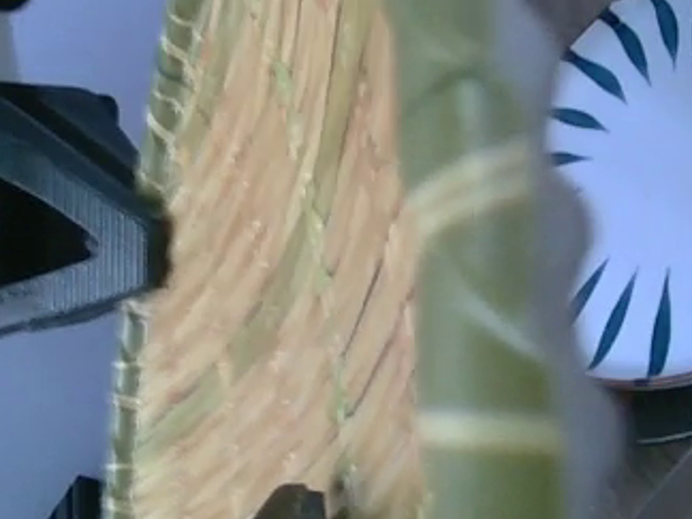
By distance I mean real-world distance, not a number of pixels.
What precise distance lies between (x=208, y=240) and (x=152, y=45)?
51.8cm

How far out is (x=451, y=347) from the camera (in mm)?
54

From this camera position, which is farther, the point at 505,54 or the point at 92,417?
the point at 92,417

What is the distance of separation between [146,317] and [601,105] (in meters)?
0.28

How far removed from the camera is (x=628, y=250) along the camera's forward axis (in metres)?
0.35

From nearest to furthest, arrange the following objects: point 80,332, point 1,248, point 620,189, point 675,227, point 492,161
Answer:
point 492,161
point 1,248
point 675,227
point 620,189
point 80,332

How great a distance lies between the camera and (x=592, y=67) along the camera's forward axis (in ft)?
1.34

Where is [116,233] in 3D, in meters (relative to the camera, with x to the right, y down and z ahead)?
(-0.048, -0.005, 0.175)

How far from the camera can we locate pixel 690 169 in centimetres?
33.9

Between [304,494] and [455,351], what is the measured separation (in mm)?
41

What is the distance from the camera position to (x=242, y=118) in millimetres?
145

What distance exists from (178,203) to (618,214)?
0.797 feet

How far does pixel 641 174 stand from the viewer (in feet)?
1.18

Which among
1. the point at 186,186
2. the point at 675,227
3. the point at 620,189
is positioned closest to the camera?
the point at 186,186

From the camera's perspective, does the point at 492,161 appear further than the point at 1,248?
No

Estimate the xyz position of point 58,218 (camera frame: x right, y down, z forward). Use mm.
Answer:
(-72, -10, 211)

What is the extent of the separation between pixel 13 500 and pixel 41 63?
419mm

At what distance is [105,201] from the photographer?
0.18 meters

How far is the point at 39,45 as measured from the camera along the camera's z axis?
61.6cm

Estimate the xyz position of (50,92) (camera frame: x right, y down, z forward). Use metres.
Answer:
(-0.075, -0.043, 0.213)

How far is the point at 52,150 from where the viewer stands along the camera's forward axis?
0.18 meters

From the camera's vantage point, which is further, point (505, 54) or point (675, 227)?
point (675, 227)

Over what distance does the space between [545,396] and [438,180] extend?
0.02 meters
